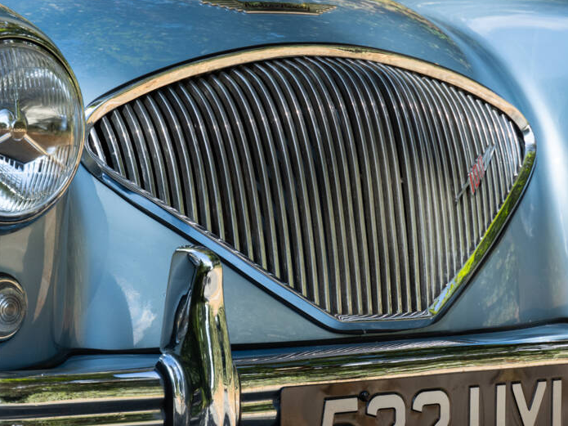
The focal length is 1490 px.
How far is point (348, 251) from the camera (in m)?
1.691
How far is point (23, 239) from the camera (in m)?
1.461
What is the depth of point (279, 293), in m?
1.622
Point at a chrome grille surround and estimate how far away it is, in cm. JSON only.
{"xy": [326, 150], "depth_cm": 169.1}
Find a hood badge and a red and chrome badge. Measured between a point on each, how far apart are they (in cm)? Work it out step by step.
Hood badge: at (268, 7), depth ≈ 180.5 cm
Red and chrome badge: at (477, 172), depth ≈ 181.8 cm
Gap in the image plane ≈ 32.5 cm
Depth gap = 181.8 - 180.5 = 1.3 cm
Distance = √(gap in the image plane² + depth gap²) = √(32.5² + 1.3²) = 32.5 cm
